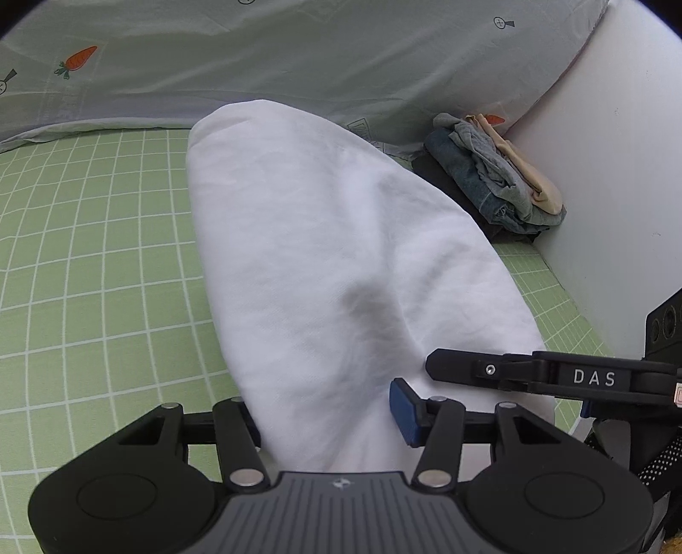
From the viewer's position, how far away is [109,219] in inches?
10.12

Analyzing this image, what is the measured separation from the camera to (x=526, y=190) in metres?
0.470

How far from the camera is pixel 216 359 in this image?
232mm

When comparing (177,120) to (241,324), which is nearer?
(241,324)

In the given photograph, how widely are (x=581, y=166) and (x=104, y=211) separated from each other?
2.980 ft

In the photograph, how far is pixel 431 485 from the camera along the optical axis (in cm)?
5.7

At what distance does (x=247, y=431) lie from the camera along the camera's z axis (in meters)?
0.082

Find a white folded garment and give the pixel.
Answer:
(323, 238)

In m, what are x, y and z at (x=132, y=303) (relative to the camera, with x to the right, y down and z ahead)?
(-0.171, -0.005, 0.224)

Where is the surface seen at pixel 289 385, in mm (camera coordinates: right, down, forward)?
(-17, 25, 103)

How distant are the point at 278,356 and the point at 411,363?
69mm

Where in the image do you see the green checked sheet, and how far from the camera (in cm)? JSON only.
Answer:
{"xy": [93, 272], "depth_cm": 22.0}

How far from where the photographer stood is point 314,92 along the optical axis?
474 mm

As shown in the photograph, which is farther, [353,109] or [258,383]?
[353,109]

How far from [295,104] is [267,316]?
53.2 centimetres

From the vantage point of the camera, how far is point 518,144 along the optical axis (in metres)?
0.666

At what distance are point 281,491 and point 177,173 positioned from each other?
0.396m

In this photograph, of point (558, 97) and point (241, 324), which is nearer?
point (241, 324)

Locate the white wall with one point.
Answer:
(617, 149)

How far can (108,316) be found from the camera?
20.7 centimetres
